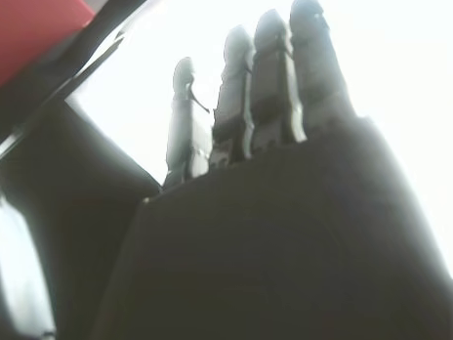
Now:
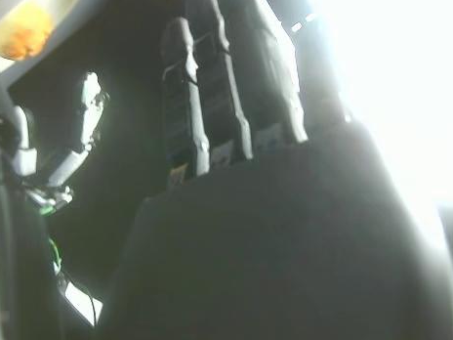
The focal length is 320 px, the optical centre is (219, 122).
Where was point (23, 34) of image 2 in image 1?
out of view
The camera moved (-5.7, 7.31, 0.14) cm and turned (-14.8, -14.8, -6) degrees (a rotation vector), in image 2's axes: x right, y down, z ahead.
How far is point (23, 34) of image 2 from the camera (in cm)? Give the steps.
Same point in image 1: out of view, so can't triangulate
Depth by eye: about 38.1 cm
